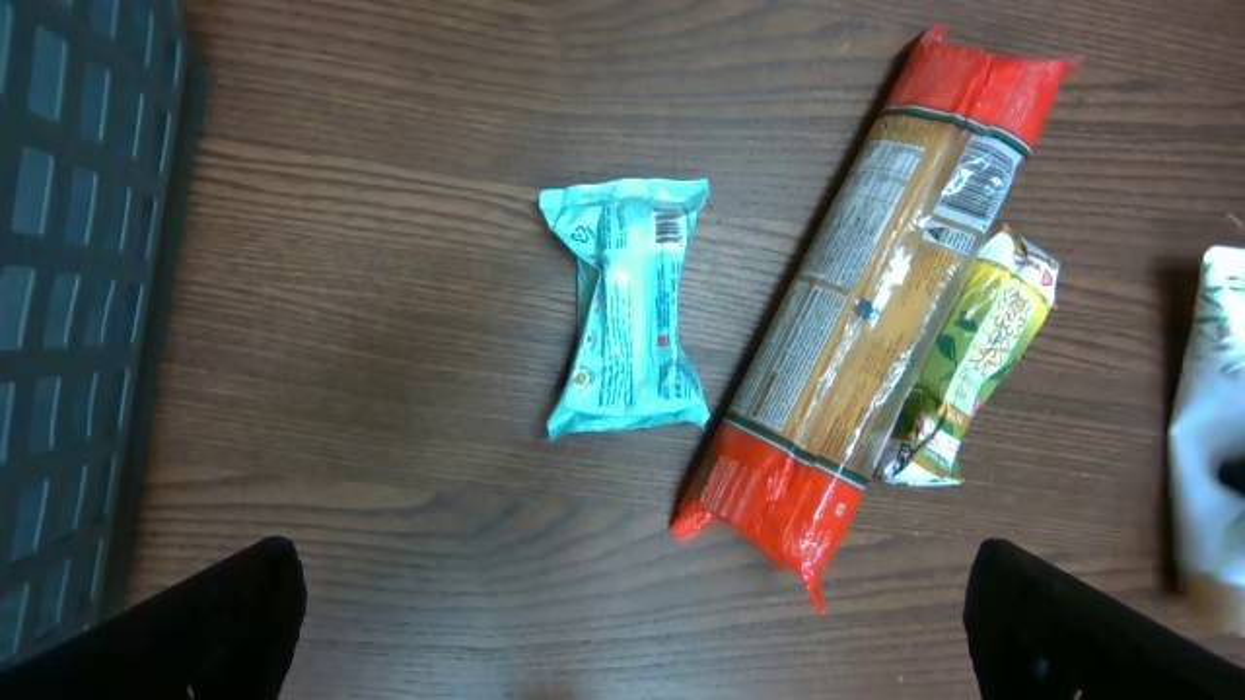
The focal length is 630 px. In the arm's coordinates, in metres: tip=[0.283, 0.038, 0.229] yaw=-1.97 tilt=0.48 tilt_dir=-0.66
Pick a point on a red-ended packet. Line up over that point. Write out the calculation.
Red-ended packet: at (784, 469)
Spot straight below the gripper: (565, 423)
Gap right in the image ≈ 0.102 m
Gap up in the image ≈ -0.020 m
Image right, in the arm's axes = (cos(yaw), sin(yaw)) = (cos(-1.97), sin(-1.97)) = (-0.389, -0.921)
Image up, in the arm's axes = (-sin(yaw), cos(yaw)) = (0.921, -0.389)
Move = gap right × image right + gap up × image up = 0.102 × (-0.389, -0.921) + (-0.020) × (0.921, -0.389) = (-0.058, -0.086) m
Goal = tip + move = (0.283, 0.038) + (-0.058, -0.086) = (0.225, -0.048) m
Distance to move = √((-0.058)² + (-0.086)²) = 0.104 m
Lined up before the move (within 0.02 m)? 0.104 ≥ 0.02, so no
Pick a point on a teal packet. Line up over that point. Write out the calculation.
Teal packet: at (625, 220)
Spot straight below the gripper: (565, 423)
Gap right in the image ≈ 0.027 m
Gap up in the image ≈ 0.097 m
Image right, in the arm's axes = (cos(yaw), sin(yaw)) = (cos(-1.97), sin(-1.97)) = (-0.389, -0.921)
Image up, in the arm's axes = (-sin(yaw), cos(yaw)) = (0.921, -0.389)
Move = gap right × image right + gap up × image up = 0.027 × (-0.389, -0.921) + 0.097 × (0.921, -0.389) = (0.079, -0.063) m
Goal = tip + move = (0.283, 0.038) + (0.079, -0.063) = (0.362, -0.025) m
Distance to move = √(0.079² + (-0.063)²) = 0.101 m
Lined up before the move (within 0.02 m)? 0.101 ≥ 0.02, so no
